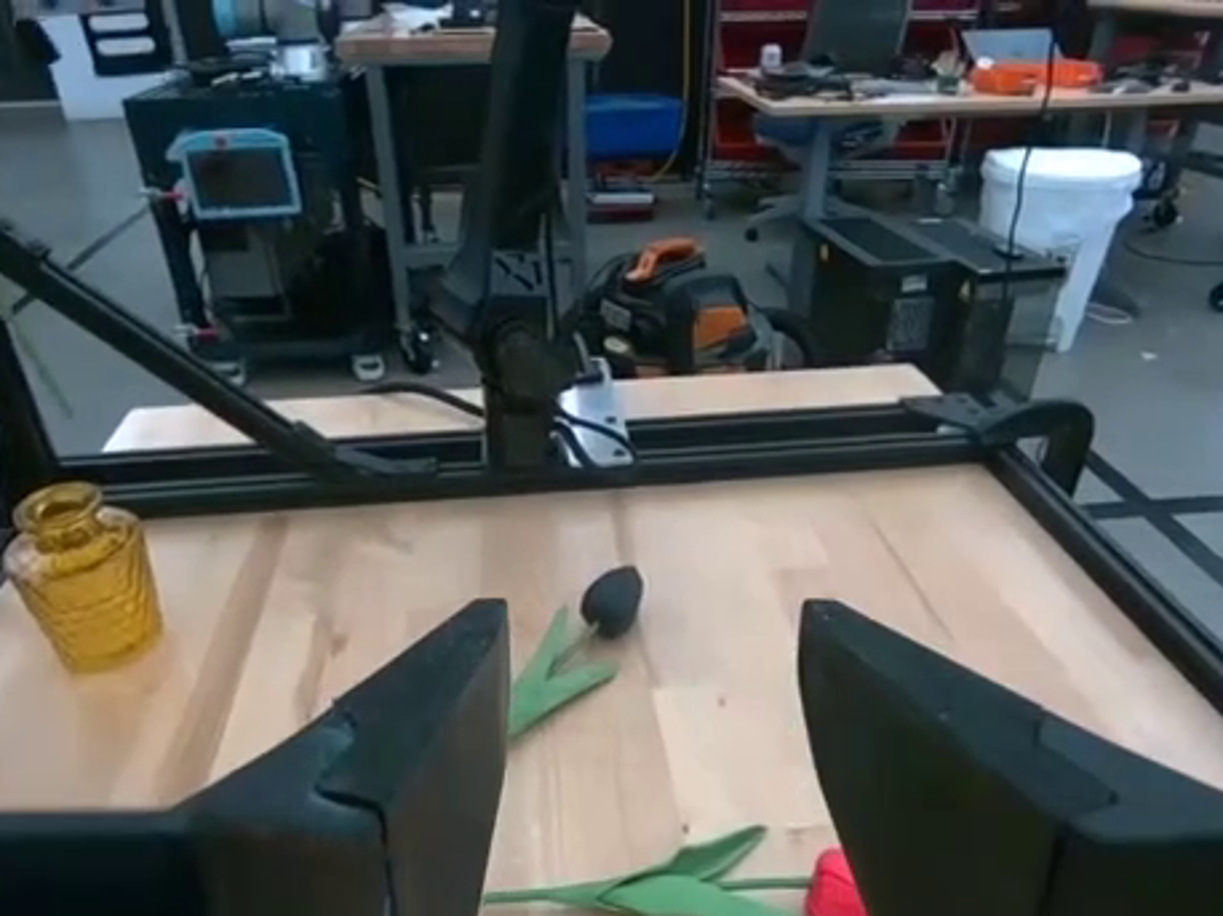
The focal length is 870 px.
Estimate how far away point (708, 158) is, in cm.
426.7
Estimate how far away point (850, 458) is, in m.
0.676
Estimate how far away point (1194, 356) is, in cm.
288.3
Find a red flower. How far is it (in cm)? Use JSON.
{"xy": [834, 911], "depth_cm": 35.2}
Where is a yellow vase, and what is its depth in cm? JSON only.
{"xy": [76, 559], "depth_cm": 48.0}
